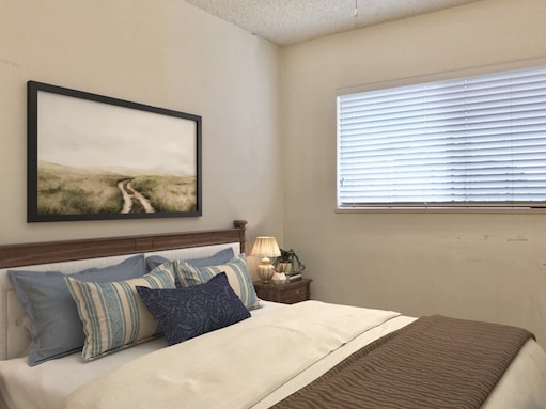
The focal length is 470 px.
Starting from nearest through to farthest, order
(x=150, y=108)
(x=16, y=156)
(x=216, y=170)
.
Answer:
(x=16, y=156) < (x=150, y=108) < (x=216, y=170)

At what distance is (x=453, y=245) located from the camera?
11.7 feet

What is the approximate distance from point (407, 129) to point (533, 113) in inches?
35.5

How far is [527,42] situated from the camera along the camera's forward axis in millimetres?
3261

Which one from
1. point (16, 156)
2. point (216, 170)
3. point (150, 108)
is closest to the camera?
point (16, 156)

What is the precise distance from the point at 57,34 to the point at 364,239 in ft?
8.83

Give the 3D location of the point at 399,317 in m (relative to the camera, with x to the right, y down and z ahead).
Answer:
(0.75, 0.68, 2.82)

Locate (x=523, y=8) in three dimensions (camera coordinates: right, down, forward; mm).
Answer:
(1754, -1379, 3270)

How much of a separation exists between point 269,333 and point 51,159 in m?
1.52

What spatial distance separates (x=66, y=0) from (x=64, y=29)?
0.55 feet

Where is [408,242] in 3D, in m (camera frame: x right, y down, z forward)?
(1.08, 0.31, 3.76)

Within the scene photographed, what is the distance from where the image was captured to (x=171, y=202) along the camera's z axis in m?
3.32

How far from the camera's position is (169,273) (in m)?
2.70

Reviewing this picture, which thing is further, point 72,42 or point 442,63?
point 442,63

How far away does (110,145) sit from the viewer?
2.92 metres

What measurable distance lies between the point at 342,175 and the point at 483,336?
210cm

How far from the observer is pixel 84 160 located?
2764 mm

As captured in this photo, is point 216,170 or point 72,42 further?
point 216,170

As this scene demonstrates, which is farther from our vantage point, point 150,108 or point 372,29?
point 372,29

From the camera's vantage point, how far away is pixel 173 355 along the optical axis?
6.63 ft

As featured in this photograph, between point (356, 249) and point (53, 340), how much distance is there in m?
2.51

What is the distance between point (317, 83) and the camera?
4235 mm

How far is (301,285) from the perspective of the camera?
13.1ft
